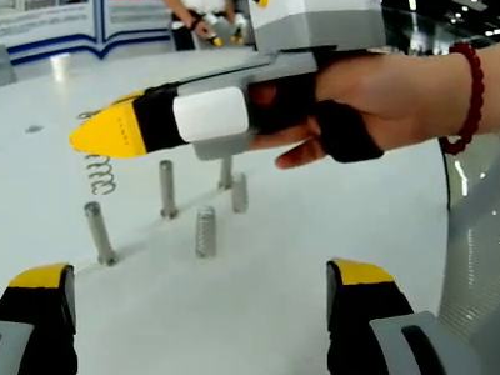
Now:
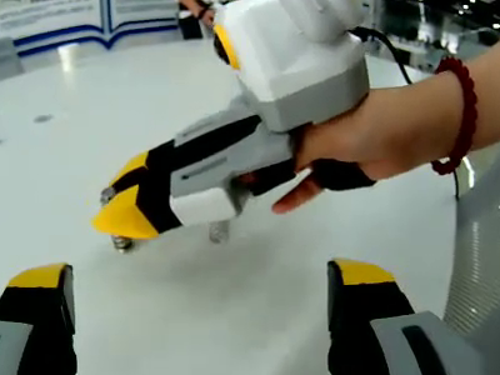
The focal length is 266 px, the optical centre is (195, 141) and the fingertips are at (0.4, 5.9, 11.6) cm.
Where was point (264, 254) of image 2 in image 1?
[259, 264]
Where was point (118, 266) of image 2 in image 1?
[112, 276]
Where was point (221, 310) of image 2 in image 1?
[218, 321]
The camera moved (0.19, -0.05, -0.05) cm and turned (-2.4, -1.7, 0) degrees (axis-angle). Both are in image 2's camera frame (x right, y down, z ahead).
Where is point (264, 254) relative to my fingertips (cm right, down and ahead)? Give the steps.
Same point in image 1: (259, 264)
Lens distortion: too large to triangulate
Depth by eye ≈ 19.0 cm
Right of the camera ≈ 5.4 cm
Down from the camera ≈ 8.8 cm
Offset = (right, down, depth) − fingertips = (5.4, 8.8, 19.0) − (0.4, 5.9, 11.6) = (5.0, 2.9, 7.4) cm
Would closing now pinch that exact spot? no
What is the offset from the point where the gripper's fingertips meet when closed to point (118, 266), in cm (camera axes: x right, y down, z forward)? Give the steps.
Same point in image 1: (112, 276)
Lens distortion: too large to triangulate
Depth by eye ≈ 18.0 cm
Right of the camera ≈ -5.9 cm
Down from the camera ≈ 9.5 cm
Offset = (right, down, depth) − fingertips = (-5.9, 9.5, 18.0) − (0.4, 5.9, 11.6) = (-6.3, 3.6, 6.4) cm
Would closing now pinch that exact spot? no
